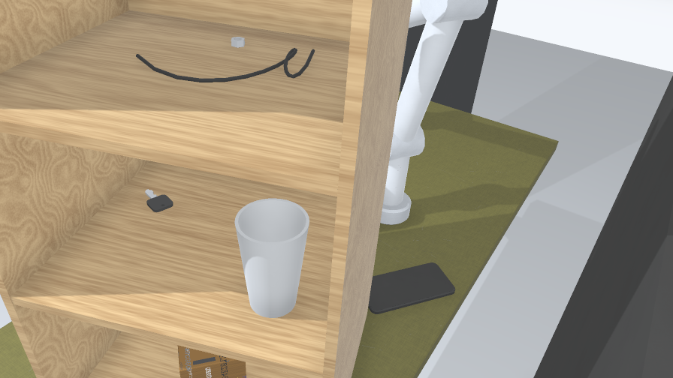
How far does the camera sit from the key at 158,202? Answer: 0.643 m
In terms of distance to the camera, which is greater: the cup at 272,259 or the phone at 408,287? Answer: the phone
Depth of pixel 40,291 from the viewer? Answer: 0.519 m
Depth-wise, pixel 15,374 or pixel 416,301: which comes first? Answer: pixel 15,374
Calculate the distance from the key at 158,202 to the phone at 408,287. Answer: 0.417 m
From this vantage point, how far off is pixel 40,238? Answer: 0.537 m
